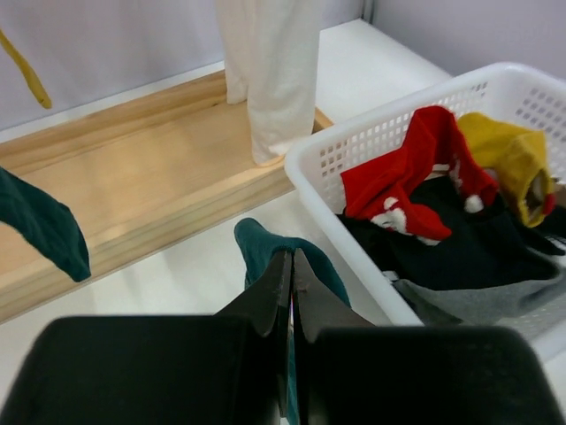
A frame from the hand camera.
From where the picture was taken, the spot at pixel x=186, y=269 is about 39 cm away.
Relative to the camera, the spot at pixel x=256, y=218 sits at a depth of 43 cm.
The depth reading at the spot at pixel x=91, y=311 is 36 cm.
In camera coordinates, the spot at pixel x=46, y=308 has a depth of 36 cm.
